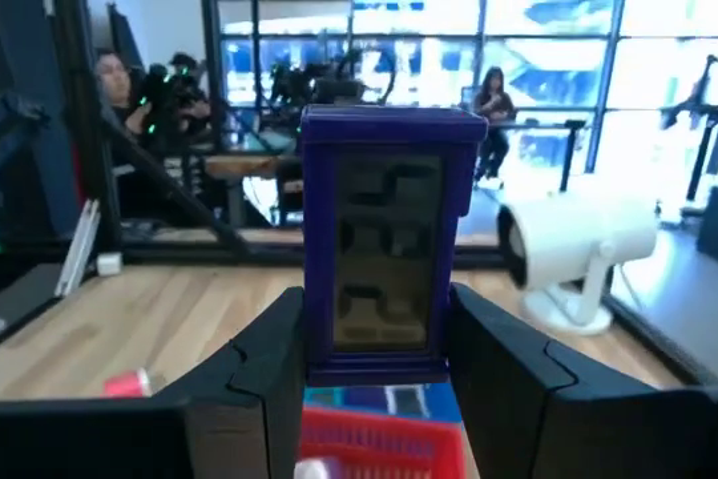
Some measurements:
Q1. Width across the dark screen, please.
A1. 2.0 cm

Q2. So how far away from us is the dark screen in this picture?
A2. 8.8 cm

